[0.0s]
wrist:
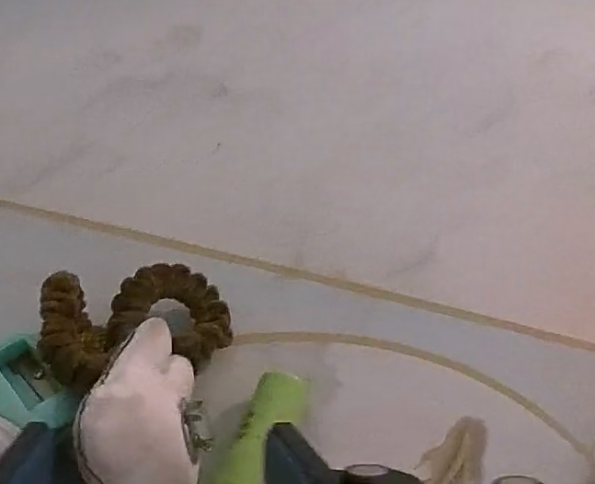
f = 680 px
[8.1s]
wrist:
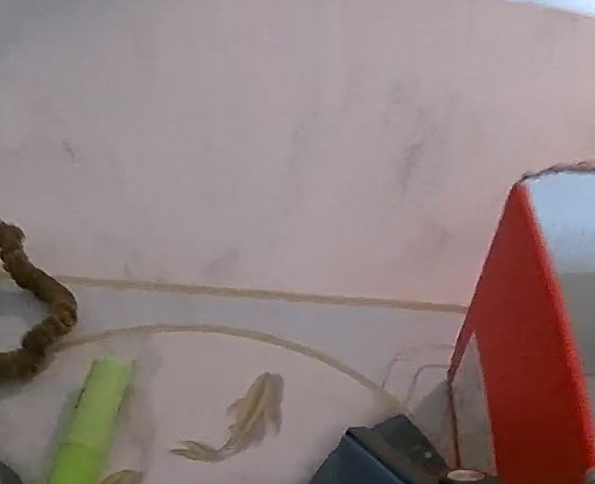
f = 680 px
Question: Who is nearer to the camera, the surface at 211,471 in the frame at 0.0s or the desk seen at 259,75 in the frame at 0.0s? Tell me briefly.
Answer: Should be the surface at 211,471 in the frame at 0.0s.

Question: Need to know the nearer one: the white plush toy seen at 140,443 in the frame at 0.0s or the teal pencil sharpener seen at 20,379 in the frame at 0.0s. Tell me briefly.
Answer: The white plush toy is in front.

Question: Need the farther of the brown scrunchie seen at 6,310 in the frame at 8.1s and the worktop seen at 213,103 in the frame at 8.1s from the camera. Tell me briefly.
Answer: The worktop, I'd say.

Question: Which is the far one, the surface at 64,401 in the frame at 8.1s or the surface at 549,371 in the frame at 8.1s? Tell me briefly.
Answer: The surface at 64,401 in the frame at 8.1s sits farther back.

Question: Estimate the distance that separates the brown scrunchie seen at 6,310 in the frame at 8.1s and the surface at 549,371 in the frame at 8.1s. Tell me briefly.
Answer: Close to 236 millimeters.

